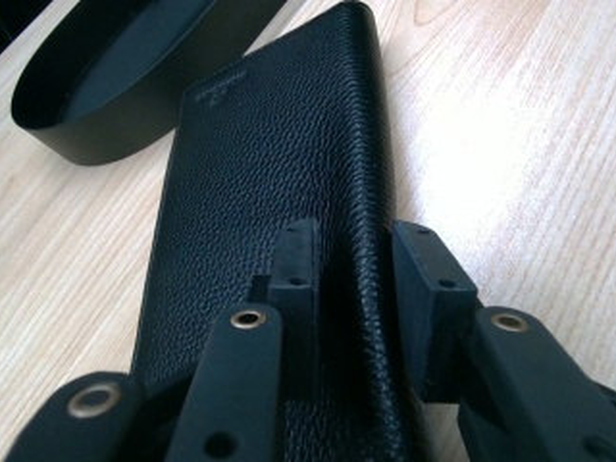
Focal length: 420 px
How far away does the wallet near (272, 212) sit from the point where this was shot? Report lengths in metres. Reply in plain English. The distance between the lens and the wallet near (272, 212) is 0.126 m.
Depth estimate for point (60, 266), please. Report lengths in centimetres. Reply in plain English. The distance from the camera to point (60, 266) is 20.1 cm.
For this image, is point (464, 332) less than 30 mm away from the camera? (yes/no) no
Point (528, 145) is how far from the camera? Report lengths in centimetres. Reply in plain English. The camera is separated from point (528, 145) by 12.7 cm.
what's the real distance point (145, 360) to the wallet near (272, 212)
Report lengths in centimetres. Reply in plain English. Straight-line distance, point (145, 360) to the wallet near (272, 212): 5.6 cm.
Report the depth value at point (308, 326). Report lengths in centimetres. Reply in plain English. The distance from the camera to point (308, 326) is 7.6 cm.
